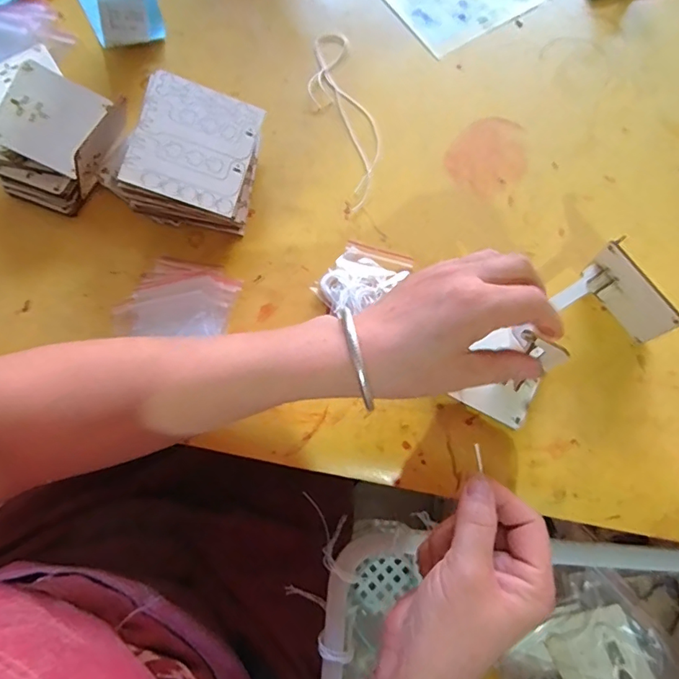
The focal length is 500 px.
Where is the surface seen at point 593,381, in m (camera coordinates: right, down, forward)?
(0.204, 0.033, 0.399)

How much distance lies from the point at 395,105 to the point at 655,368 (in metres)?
0.331

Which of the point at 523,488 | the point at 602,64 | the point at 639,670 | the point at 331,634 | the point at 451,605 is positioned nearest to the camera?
the point at 451,605

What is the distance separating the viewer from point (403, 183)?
17.83 inches

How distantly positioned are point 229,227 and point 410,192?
165 mm

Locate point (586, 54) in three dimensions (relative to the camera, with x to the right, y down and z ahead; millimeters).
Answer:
(241, -279, 484)

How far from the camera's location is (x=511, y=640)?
275 mm

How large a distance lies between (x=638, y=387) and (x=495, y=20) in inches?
15.28

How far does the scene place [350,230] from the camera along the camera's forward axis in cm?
44.0

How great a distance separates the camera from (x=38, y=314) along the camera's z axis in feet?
1.397

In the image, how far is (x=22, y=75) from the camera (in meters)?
0.409

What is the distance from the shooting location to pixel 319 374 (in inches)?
11.69

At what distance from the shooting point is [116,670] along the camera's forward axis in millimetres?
260

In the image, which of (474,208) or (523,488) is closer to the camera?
(523,488)

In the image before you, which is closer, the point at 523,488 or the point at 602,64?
the point at 523,488

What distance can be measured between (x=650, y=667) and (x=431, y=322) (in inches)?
22.82

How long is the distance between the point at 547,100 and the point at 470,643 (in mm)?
460

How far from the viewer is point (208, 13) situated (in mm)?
513

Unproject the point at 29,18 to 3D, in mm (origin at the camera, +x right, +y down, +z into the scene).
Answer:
(-316, -326, 504)

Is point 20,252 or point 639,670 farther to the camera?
point 639,670

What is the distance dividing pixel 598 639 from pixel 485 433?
41.6cm

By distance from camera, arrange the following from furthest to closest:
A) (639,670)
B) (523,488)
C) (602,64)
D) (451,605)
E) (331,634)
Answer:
1. (639,670)
2. (602,64)
3. (331,634)
4. (523,488)
5. (451,605)

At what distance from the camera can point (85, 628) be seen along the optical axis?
0.280 meters
